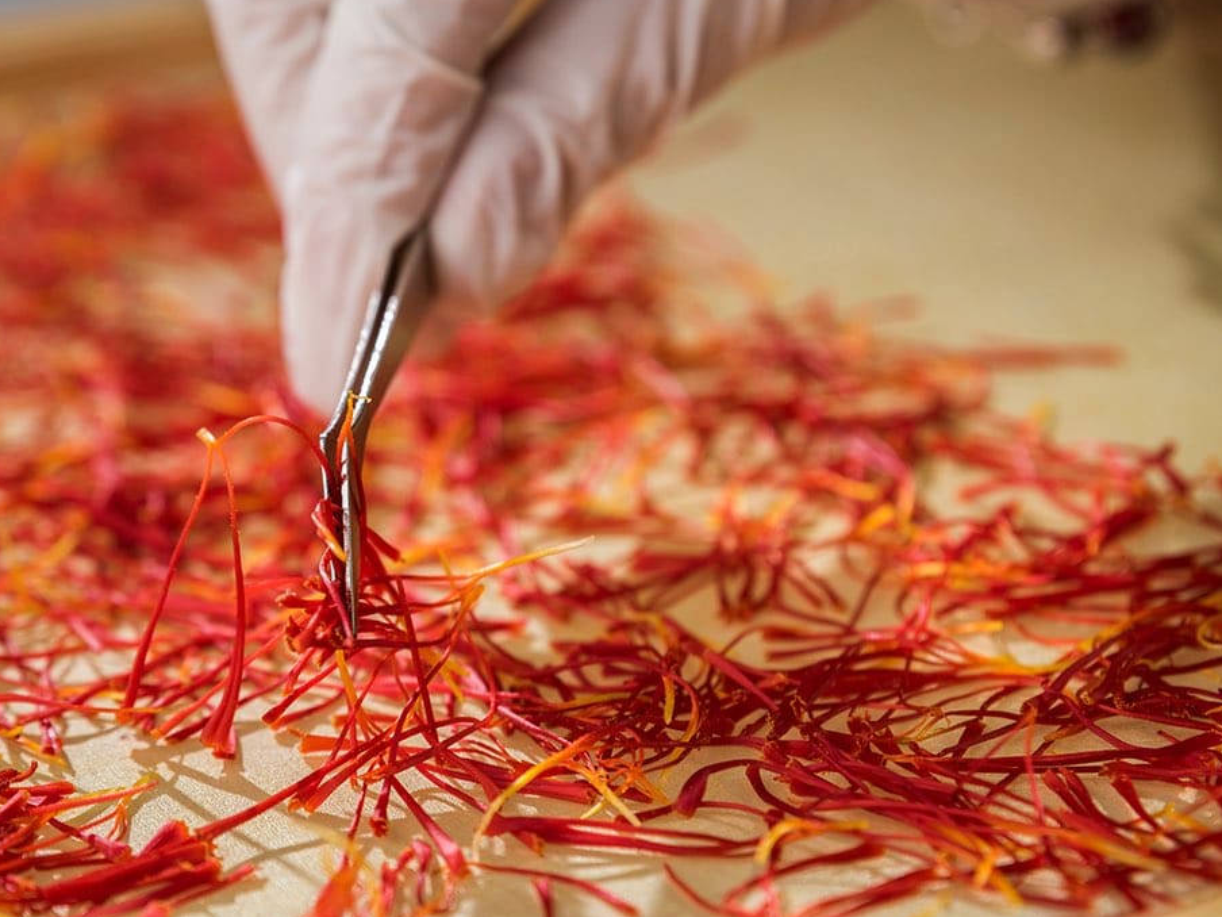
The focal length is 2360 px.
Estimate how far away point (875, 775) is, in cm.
23.6
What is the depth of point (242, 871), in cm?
23.3
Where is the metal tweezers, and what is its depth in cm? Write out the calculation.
Location: (367, 395)
Edge pixels: (350, 636), (408, 233)
Apparent size = sqrt((408 - 350)^2 + (636 - 233)^2) = 407 px
True size: about 4.4 cm
Depth = focal length * true size / apparent size = 2360 * 4.4 / 407 = 25.5 cm
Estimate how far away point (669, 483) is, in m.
0.298
